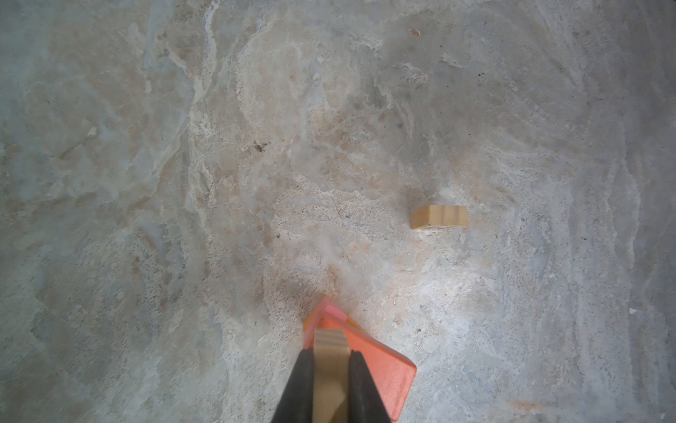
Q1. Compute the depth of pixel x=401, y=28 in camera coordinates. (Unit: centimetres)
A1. about 22 centimetres

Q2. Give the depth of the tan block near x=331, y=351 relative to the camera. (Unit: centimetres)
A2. about 9 centimetres

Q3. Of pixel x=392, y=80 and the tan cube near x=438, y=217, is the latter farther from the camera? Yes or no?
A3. no

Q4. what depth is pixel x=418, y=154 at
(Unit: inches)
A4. about 8 inches

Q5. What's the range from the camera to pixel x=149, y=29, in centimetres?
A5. about 20 centimetres

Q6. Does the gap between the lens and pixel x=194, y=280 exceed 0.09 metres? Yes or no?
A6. yes

